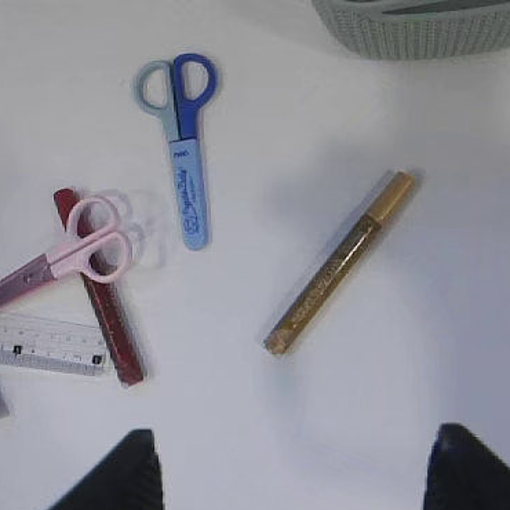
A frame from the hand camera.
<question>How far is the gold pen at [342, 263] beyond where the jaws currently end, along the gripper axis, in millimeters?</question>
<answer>266 mm</answer>
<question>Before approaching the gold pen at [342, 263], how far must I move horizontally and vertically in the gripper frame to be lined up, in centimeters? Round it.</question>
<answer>4 cm right; 7 cm down</answer>
